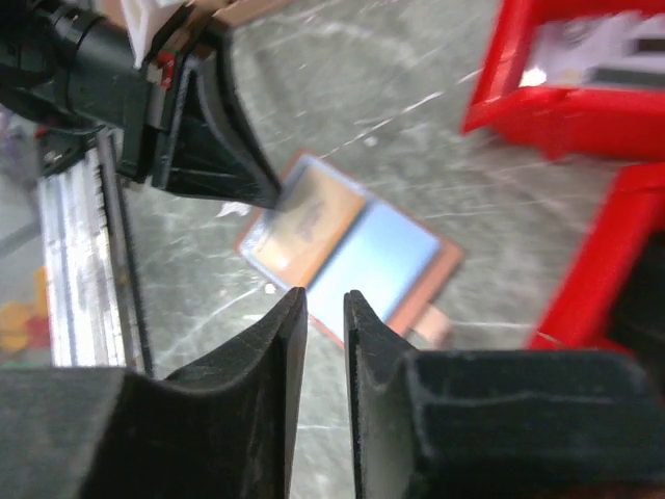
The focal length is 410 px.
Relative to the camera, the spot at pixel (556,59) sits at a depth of 27.2 centimeters.
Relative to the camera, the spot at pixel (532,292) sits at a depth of 25.7 centimeters.
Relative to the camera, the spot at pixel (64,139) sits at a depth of 46.7 centimeters.
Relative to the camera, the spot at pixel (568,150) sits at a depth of 25.4 centimeters.
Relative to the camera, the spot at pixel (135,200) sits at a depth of 41.4 centimeters.
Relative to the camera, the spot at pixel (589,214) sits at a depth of 25.4 centimeters.
